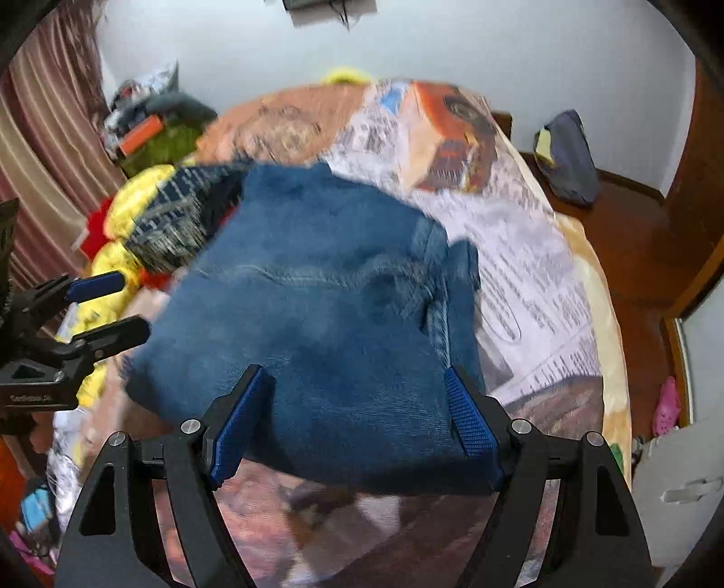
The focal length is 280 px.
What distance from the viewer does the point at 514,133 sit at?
110.1 cm

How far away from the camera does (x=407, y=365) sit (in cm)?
12.8

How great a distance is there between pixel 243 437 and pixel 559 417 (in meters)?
0.20

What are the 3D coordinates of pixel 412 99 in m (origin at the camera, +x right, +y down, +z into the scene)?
(0.129, -0.437, 0.492)

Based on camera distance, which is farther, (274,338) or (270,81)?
(270,81)

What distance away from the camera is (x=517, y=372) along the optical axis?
17.8 cm

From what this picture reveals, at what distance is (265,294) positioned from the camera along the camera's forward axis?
0.17 meters

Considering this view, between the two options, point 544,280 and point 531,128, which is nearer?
point 544,280

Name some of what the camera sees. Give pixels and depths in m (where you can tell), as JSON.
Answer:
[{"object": "bed", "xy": [533, 281], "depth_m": 0.218}, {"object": "blue jeans", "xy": [316, 316]}]

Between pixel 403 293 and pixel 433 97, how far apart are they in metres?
0.60

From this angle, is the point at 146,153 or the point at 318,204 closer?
the point at 318,204

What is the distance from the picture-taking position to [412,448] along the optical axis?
0.10 m

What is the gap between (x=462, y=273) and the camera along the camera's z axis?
0.17m

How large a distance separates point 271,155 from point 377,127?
0.26m

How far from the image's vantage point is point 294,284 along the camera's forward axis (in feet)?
0.58

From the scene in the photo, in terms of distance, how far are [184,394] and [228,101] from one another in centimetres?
180.8

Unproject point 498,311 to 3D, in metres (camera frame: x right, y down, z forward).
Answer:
(0.119, 0.011, 0.208)

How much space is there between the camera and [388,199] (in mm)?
212
